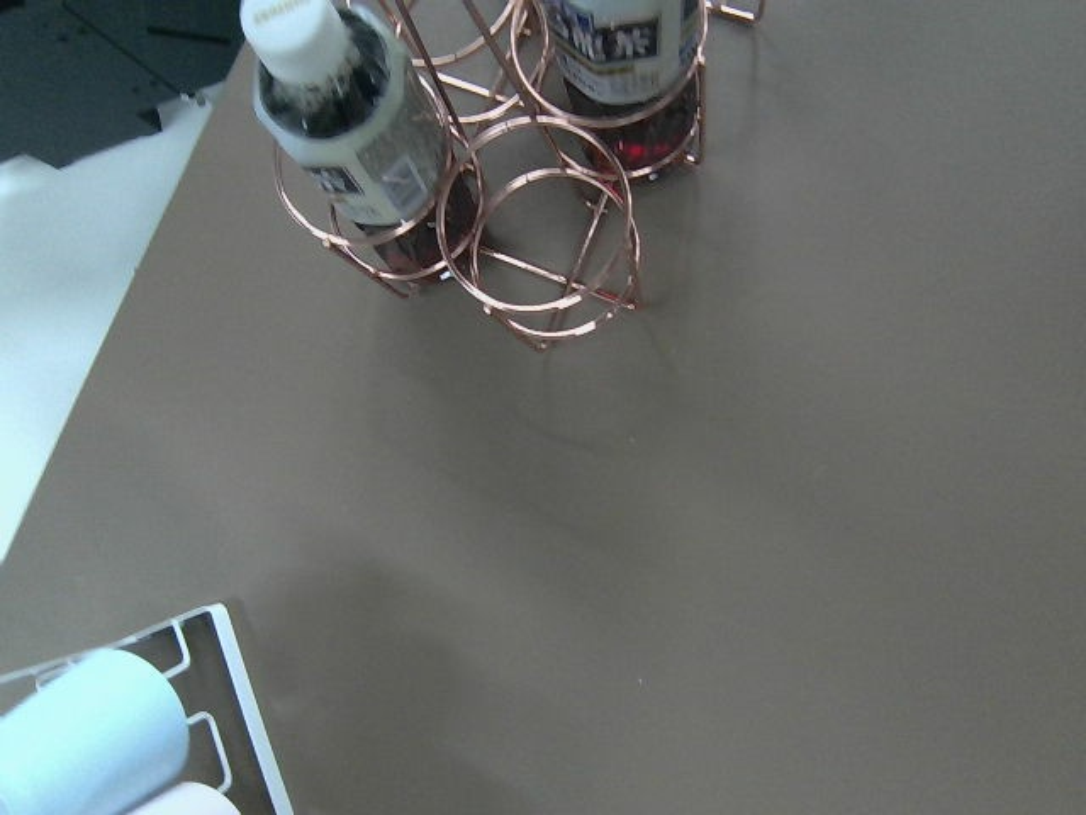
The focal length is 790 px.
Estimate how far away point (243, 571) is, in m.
0.467
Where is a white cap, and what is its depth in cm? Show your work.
Position in the image: (299, 38)
Endpoints: (250, 42), (348, 42)
Apparent span = 348 - 250 = 98 px
Physical span ~ 3.6 cm
Depth = focal length * physical span / apparent span = 790 * 3.6 / 98 = 29.0 cm
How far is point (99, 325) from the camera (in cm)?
60.7
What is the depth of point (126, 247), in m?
0.610
